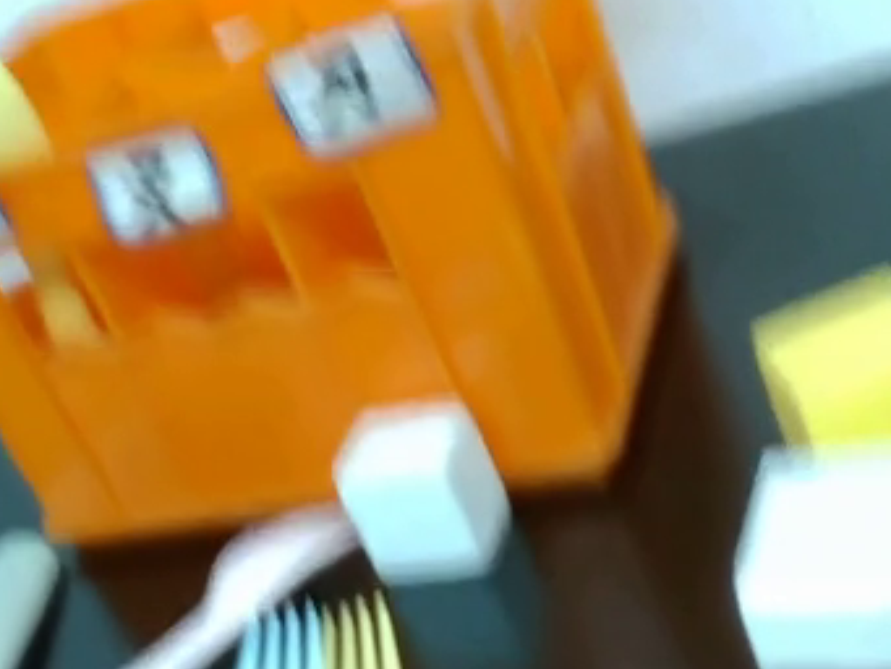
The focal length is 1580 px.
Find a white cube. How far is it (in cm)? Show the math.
Pixel: (419, 487)
Opposite edges: (414, 405), (429, 579)
Size in the image = √((429 - 414)² + (579 - 405)²) = 175 px
Real size ≈ 4.9 cm
Depth = focal length × real size / size in the image = 1580 × 4.9 / 175 = 44.2 cm
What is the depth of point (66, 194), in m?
0.441
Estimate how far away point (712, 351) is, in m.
0.473
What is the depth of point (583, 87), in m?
0.472
